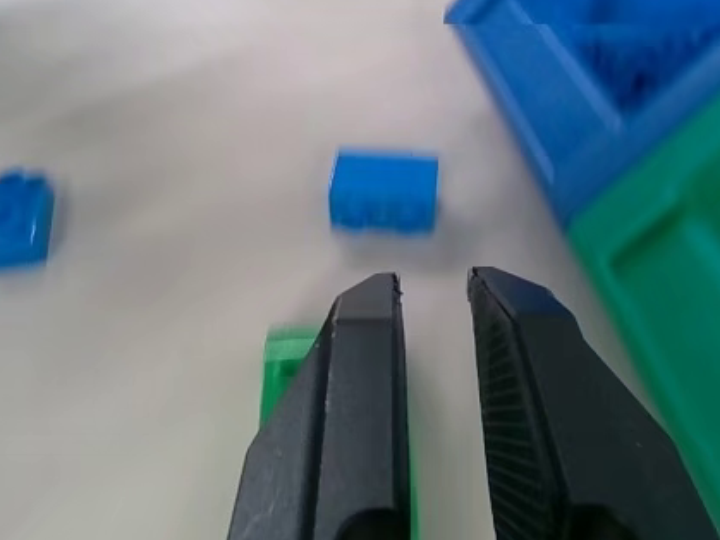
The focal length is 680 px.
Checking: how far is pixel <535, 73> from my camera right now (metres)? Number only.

0.200

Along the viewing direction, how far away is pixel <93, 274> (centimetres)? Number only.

20.3

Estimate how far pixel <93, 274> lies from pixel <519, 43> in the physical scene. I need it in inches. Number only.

5.8

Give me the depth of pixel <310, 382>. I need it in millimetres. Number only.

71

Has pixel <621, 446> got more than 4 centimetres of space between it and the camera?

yes

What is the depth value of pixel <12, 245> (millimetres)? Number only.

196

